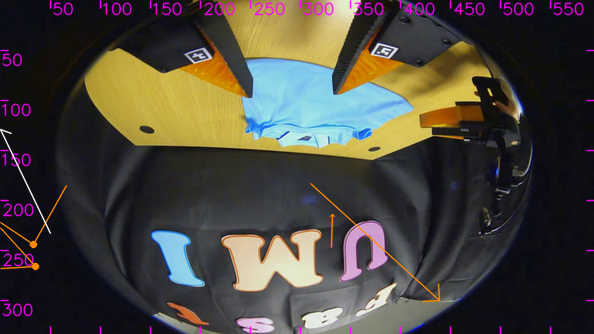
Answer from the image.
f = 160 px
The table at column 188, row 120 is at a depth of 32.9 centimetres.
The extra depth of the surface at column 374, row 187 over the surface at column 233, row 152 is 16.6 centimetres.
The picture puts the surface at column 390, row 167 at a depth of 75.9 centimetres.
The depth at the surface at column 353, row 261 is 55.9 centimetres.
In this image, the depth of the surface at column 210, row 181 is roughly 50.0 centimetres.
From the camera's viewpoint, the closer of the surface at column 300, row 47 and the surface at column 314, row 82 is the surface at column 300, row 47.
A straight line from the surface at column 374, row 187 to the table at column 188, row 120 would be 81.8 centimetres long.
